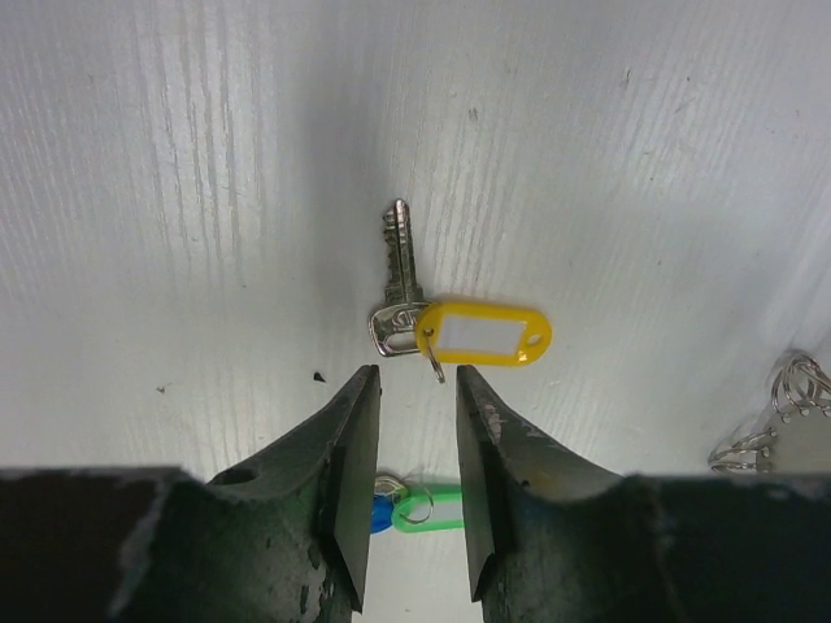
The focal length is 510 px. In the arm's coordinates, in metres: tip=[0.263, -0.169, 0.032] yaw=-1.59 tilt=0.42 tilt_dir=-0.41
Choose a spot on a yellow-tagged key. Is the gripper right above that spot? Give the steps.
Yellow-tagged key: at (457, 331)
Where the gripper would land: (404, 338)
Error right in the image ≈ 0.018 m
Error up in the image ≈ 0.001 m
Image right, in the arm's axes = (cos(yaw), sin(yaw)) = (cos(-1.59), sin(-1.59)) = (-0.019, -1.000)
Image up, in the arm's axes = (-sin(yaw), cos(yaw)) = (1.000, -0.019)
Move = error right × image right + error up × image up = 0.018 × (-0.019, -1.000) + 0.001 × (1.000, -0.019) = (0.001, -0.018) m
New position = tip + move = (0.263, -0.169) + (0.001, -0.018) = (0.264, -0.187) m
Distance to move = √(0.001² + (-0.018)²) = 0.018 m
Lined up (within 0.02 m)? 0.018 < 0.02, so yes
